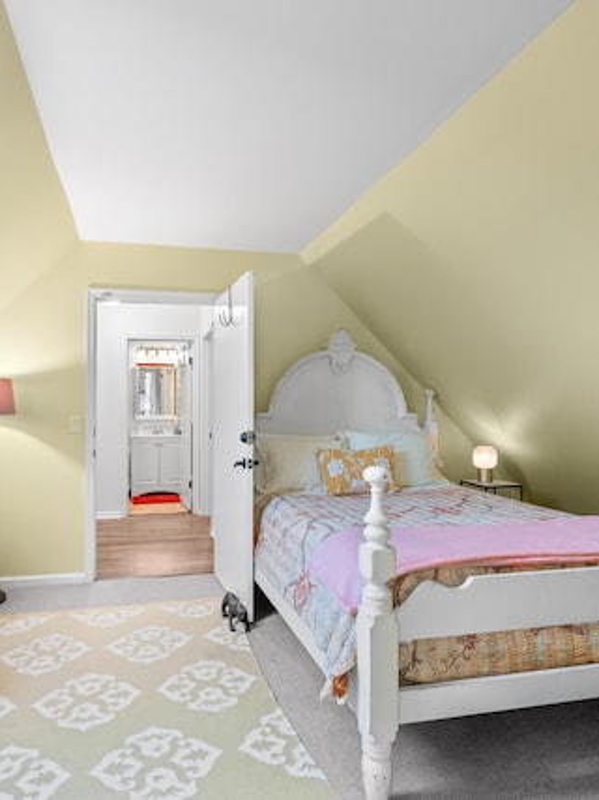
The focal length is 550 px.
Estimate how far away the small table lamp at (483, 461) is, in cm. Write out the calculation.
Endpoints: (485, 444), (485, 483)
True size ≈ 28.2 cm
Apparent size = 483 − 444 = 39 px
Depth = focal length × true size ÷ apparent size = 550 × 28.2 ÷ 39 = 397.7 cm
